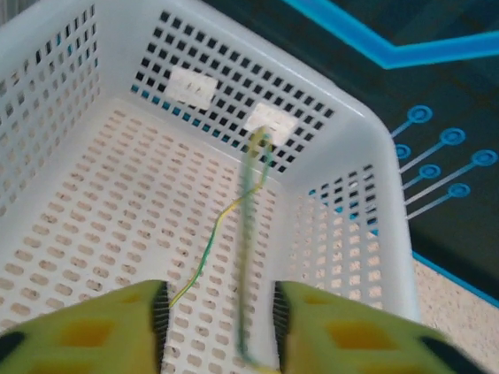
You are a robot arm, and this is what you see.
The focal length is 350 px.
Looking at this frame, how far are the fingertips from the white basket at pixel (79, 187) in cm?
19.2 centimetres
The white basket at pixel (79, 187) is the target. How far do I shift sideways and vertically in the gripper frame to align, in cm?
10.5 centimetres left, 5.3 centimetres down
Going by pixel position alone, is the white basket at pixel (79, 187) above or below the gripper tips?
above
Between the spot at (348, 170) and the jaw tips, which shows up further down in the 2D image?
the jaw tips
